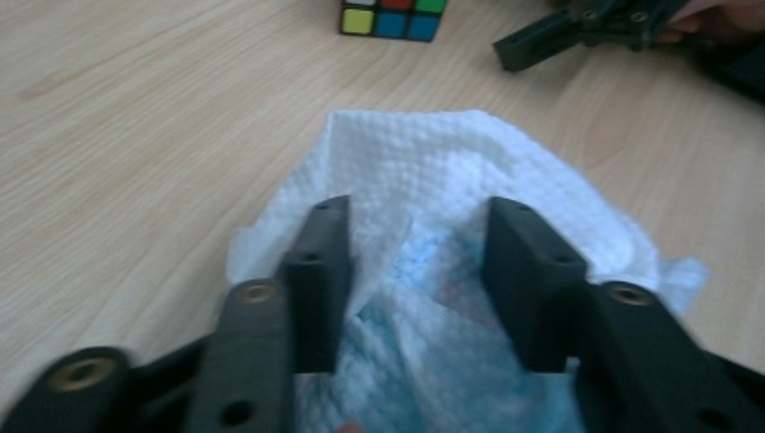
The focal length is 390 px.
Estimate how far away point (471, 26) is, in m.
0.24
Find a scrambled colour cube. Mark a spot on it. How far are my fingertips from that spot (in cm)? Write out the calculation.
Where the fingertips would meet: pixel (415, 243), depth ≈ 11.4 cm
Scrambled colour cube: pixel (370, 24), depth ≈ 21.4 cm
Ahead = object depth - fingertip depth = 21.4 - 11.4 = 10.0 cm
Right of the fingertips ≈ -1.6 cm
Down from the fingertips ≈ -11.3 cm
Total distance = √(ahead² + right² + down²) = √(10.0² + (-1.6)² + (-11.3)²) = 15.2 cm
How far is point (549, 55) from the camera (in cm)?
21.3
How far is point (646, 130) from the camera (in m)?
0.23
